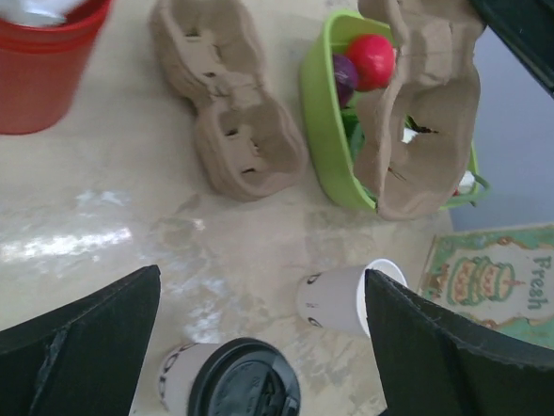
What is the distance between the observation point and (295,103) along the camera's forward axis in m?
0.51

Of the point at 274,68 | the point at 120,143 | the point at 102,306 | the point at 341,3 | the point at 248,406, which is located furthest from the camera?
the point at 341,3

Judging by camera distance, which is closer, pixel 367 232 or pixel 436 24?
pixel 436 24

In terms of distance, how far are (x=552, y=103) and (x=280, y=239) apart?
21.48 inches

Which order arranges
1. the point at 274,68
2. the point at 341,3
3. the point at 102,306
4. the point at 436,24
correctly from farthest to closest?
the point at 341,3
the point at 274,68
the point at 436,24
the point at 102,306

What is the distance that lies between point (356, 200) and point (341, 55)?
0.20 metres

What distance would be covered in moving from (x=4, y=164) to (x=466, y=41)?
35.1cm

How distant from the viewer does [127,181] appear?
0.35 meters

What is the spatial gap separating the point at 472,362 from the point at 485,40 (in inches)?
31.36

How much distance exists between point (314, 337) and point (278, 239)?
131 mm

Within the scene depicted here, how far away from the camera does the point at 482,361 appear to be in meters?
0.06

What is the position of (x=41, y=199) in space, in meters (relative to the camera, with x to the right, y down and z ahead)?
(-0.196, -0.007, 0.304)

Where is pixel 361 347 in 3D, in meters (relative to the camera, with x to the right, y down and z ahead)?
(0.118, 0.194, 0.503)

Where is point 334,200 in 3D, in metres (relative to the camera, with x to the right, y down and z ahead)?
(0.079, -0.010, 0.505)

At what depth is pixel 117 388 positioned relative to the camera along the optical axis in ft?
0.35

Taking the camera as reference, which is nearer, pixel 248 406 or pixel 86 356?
pixel 86 356

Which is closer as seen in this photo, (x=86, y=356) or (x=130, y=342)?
(x=86, y=356)

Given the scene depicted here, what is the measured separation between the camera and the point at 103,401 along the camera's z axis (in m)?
0.10

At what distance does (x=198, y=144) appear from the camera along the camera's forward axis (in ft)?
1.15

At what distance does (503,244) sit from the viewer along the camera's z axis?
1.830ft

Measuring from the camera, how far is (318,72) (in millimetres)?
458

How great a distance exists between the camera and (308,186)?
49.5cm

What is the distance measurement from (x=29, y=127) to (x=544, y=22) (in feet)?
1.19
